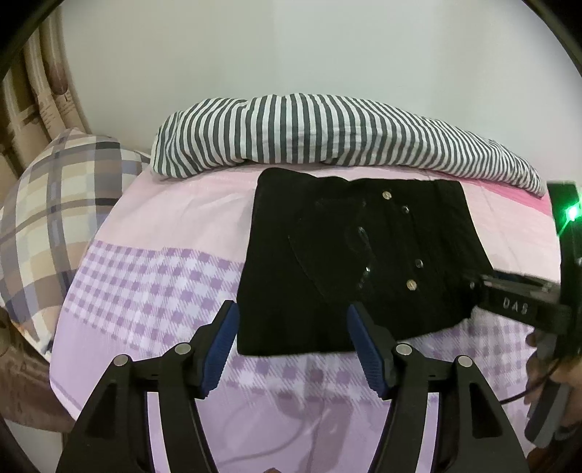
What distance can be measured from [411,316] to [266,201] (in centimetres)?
18.5

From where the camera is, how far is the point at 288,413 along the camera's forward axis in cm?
13.6

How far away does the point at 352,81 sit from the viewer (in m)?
0.373

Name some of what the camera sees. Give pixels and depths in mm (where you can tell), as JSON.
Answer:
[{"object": "plaid pillow", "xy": [55, 207]}, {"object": "black pants", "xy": [349, 262], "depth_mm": 206}]

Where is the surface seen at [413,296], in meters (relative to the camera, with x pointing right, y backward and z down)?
(0.110, -0.184, 0.046)

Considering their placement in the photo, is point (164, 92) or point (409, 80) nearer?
point (409, 80)

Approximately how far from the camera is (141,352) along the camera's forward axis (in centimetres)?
15.5

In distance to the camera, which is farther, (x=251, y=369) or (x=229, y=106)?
(x=229, y=106)

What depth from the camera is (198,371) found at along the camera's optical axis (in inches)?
2.50

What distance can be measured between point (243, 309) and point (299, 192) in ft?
0.467

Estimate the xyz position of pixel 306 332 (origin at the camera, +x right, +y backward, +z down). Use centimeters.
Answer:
(1.0, -17.2, 6.8)

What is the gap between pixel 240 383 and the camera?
15.0cm

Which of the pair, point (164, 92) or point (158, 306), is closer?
point (158, 306)

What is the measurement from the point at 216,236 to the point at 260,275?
0.077m

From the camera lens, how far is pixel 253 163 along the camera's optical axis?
0.321 meters

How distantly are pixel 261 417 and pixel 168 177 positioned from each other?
1.121 feet

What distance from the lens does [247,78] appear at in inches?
15.13

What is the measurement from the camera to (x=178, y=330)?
171mm
